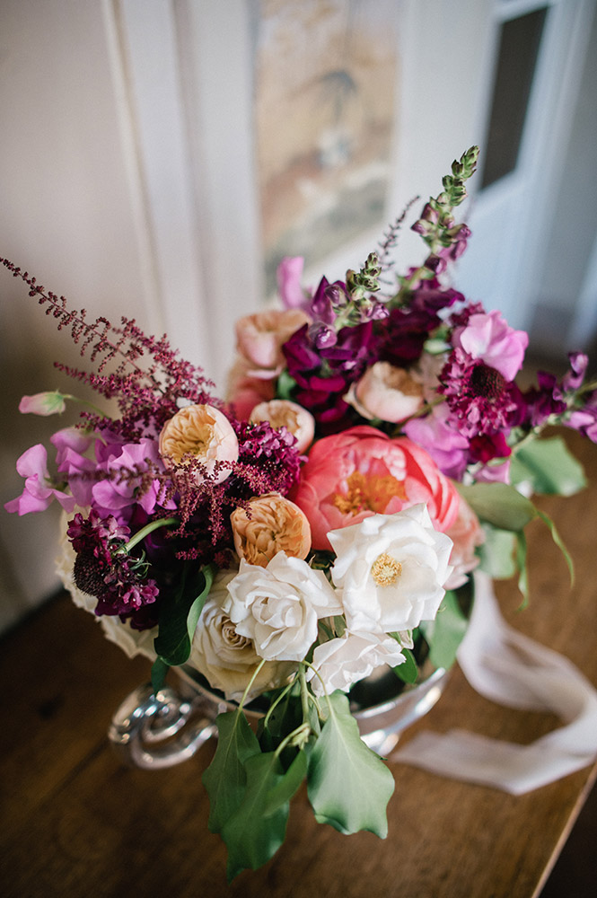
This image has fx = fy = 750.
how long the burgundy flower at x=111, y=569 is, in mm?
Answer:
70mm
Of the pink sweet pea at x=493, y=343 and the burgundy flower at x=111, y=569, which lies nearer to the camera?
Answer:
The burgundy flower
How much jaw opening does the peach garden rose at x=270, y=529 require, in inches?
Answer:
1.6in
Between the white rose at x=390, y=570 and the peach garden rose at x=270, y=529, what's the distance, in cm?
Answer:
6.8cm
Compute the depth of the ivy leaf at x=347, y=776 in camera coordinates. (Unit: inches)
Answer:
15.1in
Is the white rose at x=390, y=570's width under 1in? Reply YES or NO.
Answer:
NO
